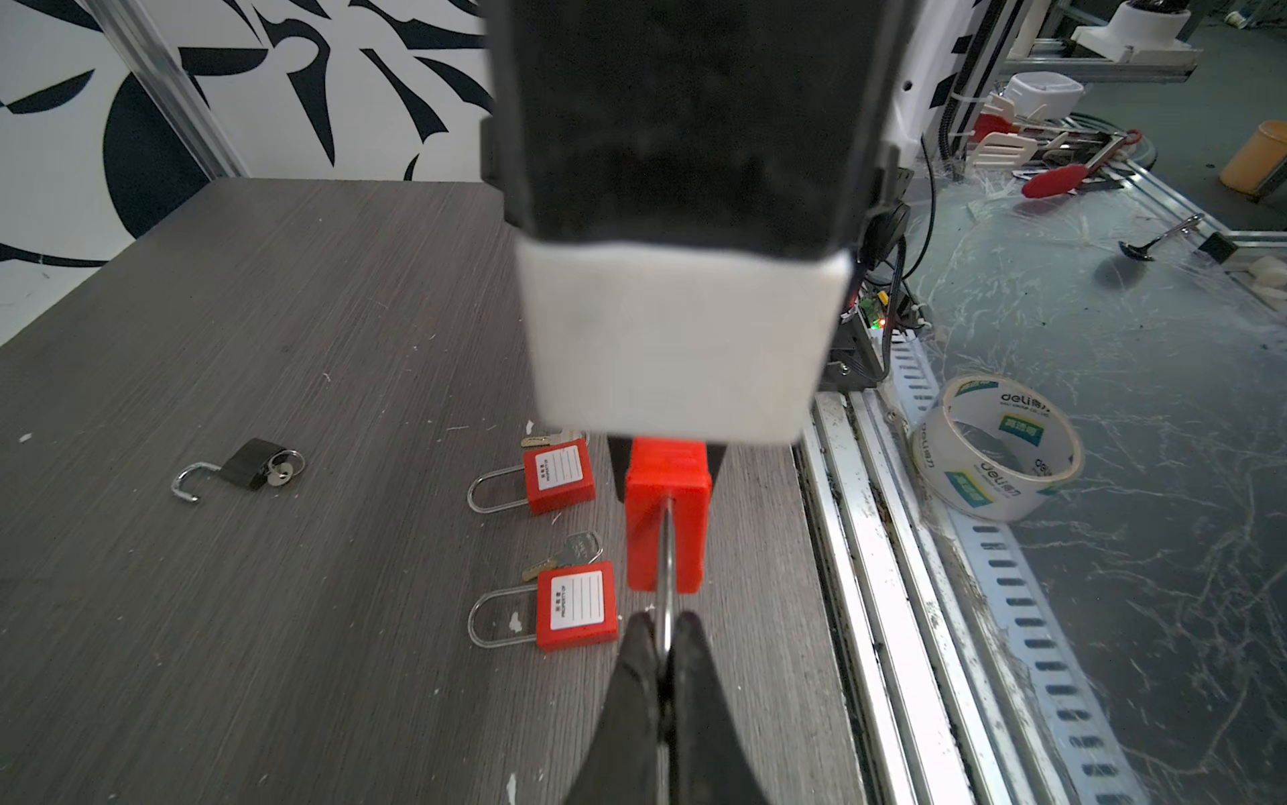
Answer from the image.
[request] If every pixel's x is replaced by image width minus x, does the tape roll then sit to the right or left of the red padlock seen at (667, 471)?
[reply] left
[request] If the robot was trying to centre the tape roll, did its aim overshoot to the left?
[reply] yes
